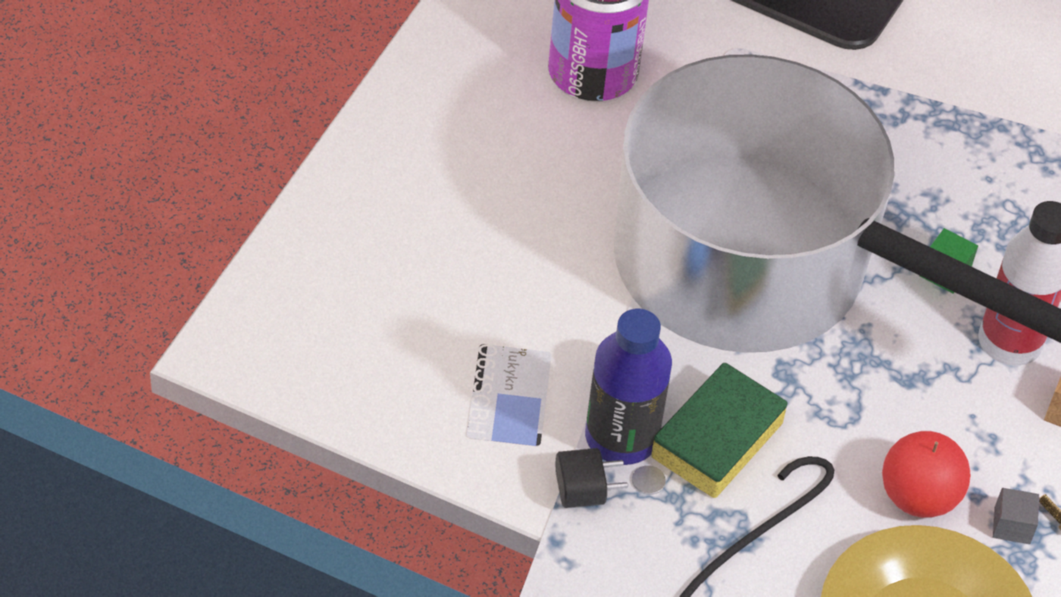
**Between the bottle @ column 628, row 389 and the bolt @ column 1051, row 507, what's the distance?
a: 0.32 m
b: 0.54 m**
a

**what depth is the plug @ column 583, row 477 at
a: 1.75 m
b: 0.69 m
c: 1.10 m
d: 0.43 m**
a

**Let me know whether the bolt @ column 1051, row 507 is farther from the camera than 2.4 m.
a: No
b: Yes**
a

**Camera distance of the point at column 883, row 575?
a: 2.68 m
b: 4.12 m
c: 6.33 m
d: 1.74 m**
d

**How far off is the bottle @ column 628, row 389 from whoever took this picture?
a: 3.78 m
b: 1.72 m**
b

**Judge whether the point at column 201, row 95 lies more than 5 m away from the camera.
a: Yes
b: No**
b

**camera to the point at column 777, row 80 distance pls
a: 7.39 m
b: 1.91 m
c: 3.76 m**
b

